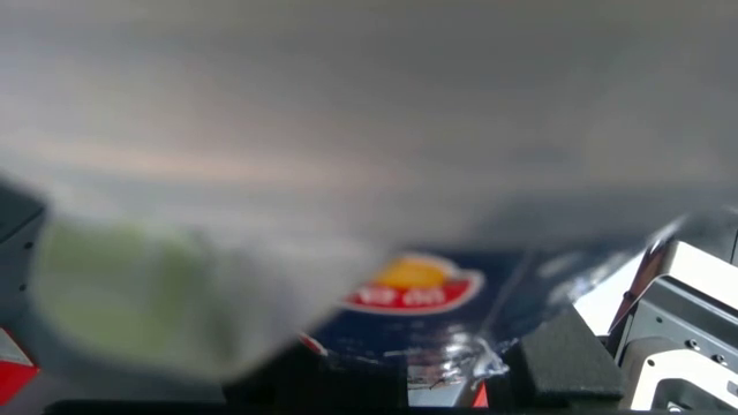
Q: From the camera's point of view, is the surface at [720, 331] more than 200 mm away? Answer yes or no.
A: yes
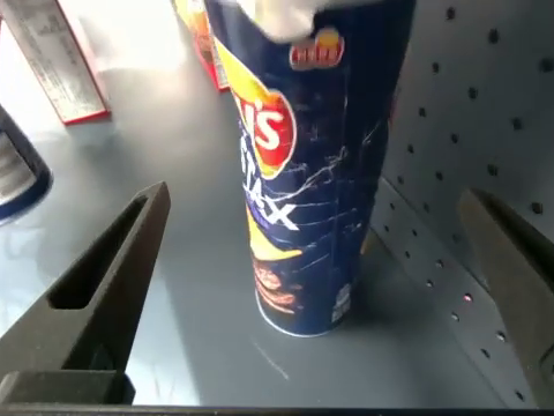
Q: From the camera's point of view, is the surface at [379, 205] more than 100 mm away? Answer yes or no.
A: yes
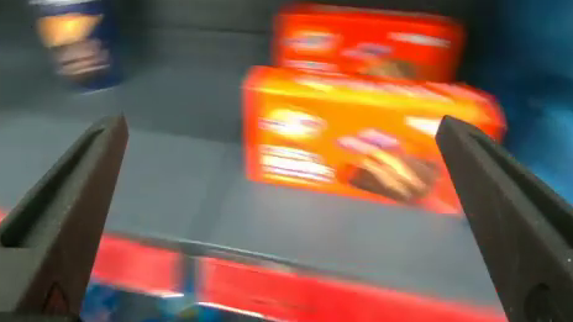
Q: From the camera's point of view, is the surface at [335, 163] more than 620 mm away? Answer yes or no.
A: no
